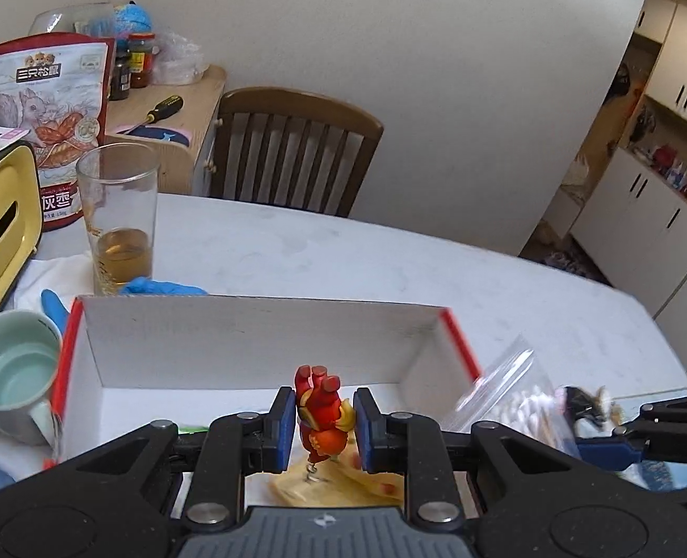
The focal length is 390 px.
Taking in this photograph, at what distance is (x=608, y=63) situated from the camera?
3.397 ft

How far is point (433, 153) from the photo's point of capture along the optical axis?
122.6cm

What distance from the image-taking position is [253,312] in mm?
266

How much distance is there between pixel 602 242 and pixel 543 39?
1787 millimetres

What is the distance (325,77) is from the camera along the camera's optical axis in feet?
3.303

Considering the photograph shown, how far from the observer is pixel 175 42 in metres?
0.781

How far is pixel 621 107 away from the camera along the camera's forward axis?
7.360 feet

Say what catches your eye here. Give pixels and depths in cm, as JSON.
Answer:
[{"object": "white table", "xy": [433, 279], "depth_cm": 53.5}, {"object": "wooden chair", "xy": [290, 152], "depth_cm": 109.8}, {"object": "red snack bag", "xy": [47, 120], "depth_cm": 32.2}, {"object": "pale green mug", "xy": [12, 373], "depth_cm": 22.4}]

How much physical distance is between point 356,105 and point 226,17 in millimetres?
455

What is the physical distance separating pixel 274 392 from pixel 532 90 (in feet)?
4.184

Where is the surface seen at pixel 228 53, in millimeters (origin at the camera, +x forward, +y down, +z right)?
(905, -611, -300)

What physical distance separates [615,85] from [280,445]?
137.41 inches

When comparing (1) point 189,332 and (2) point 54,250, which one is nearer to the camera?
(1) point 189,332

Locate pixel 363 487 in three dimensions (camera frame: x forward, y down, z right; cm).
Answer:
(25.7, 15.0, 1.6)

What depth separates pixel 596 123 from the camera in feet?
8.057

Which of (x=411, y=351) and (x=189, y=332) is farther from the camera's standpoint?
(x=411, y=351)

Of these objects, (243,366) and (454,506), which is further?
(243,366)

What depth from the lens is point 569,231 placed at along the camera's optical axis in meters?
2.595
